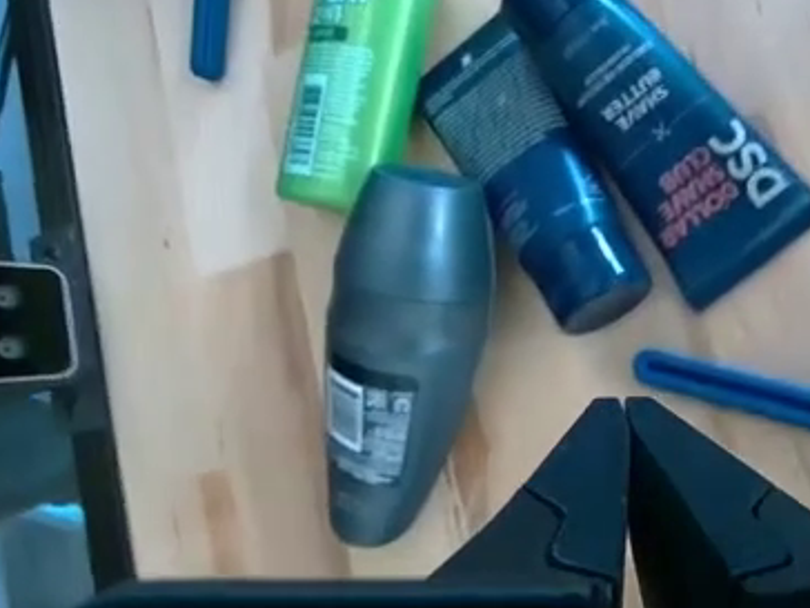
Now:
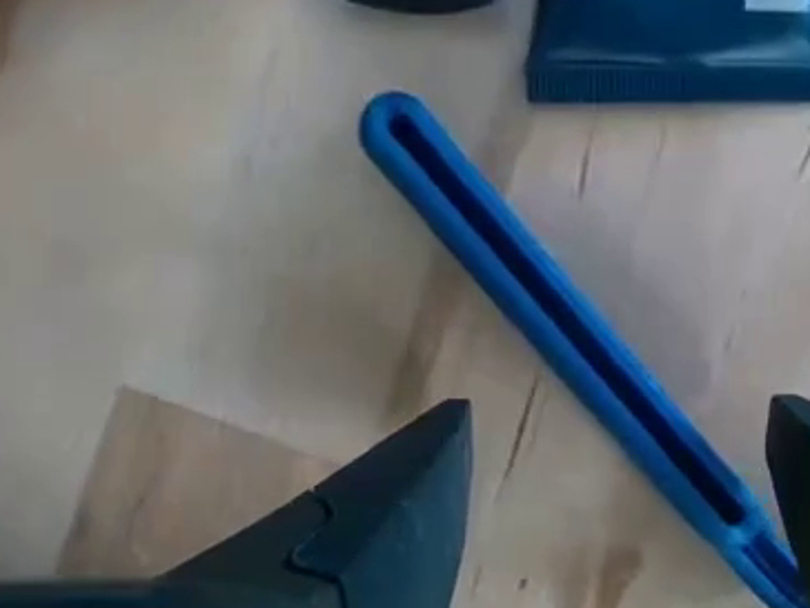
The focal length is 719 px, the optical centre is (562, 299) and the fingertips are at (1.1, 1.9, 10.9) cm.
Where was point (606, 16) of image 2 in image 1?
[703, 256]
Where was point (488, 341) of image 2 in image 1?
[758, 435]
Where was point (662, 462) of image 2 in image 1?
out of view
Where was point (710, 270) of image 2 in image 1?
out of view
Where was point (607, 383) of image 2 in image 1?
out of view
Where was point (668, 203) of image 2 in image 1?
[795, 310]
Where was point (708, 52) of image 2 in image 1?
[761, 233]
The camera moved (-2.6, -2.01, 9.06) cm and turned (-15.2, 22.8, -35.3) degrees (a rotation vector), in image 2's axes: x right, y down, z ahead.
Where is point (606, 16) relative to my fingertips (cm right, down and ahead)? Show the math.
Match in image 1: (703, 256)
Lens distortion: small
Without the rotation = (703, 256) rotated by (15.2, -22.8, 35.3) degrees = (489, 74)
Disparity in x = 489 − 606 = -117 px
Pixels from centre = 489 − 562 = -73 px
Depth = (focal length × move right − pixels from centre × move ahead) / disparity = (719 × (-2.6) − (-73) × 9.06) / (-117) = (-1869.4 − (-661.38)) / (-117) = -1208.02 / (-117) = 10.3 cm
Right of the camera = (x − centre x) × depth / focal length = (606 − 562) × 10.3 / 719 = 0.6 cm
Down from the camera = (y − centre y) × depth / focal length = (16 − 299) × 10.3 / 719 = -4.1 cm
From the fingertips = (right, down, depth) − fingertips = (0.6, -4.1, 10.3) − (1.1, 1.9, 10.9) = (-0.5, -6.0, -0.6) cm
Between the fingers? no
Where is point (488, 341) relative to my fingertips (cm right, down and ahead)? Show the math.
Match in image 1: (758, 435)
Lens distortion: small
Without the rotation = (758, 435) rotated by (15.2, -22.8, 35.3) degrees = (428, 251)
Disparity in y = 251 − 341 = -90 px
Pixels from centre = 251 − 299 = -48 px
Depth = (focal length × move down − pixels from centre × move ahead) / disparity = (719 × (-2.01) − (-48) × 9.06) / (-90) = (-1445.19 − (-434.88)) / (-90) = -1010.31 / (-90) = 11.2 cm
Right of the camera = (x − centre x) × depth / focal length = (488 − 562) × 11.2 / 719 = -1.2 cm
Down from the camera = (y − centre y) × depth / focal length = (341 − 299) × 11.2 / 719 = 0.7 cm
From the fingertips = (right, down, depth) − fingertips = (-1.2, 0.7, 11.2) − (1.1, 1.9, 10.9) = (-2.3, -1.2, 0.3) cm
Between the fingers? maybe
